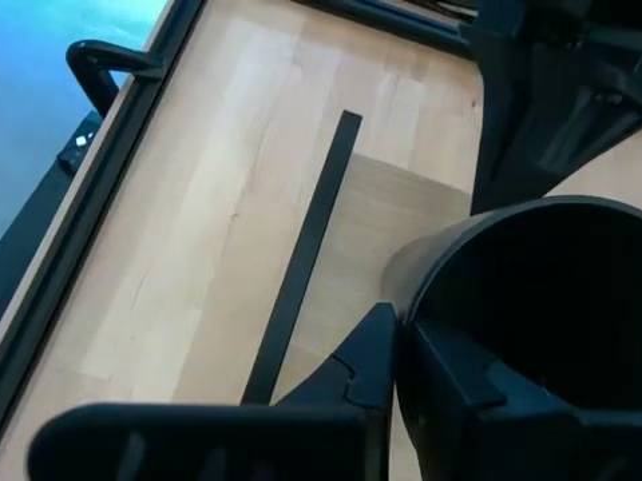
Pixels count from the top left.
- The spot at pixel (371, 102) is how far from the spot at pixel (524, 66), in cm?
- 29.7 cm.
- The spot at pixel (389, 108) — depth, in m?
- 0.447 m.
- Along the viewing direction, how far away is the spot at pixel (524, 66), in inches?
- 6.4 in.
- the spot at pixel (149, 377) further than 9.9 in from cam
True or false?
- True.
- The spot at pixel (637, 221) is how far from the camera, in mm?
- 99 mm.
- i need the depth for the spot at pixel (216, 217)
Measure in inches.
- 15.3 in.
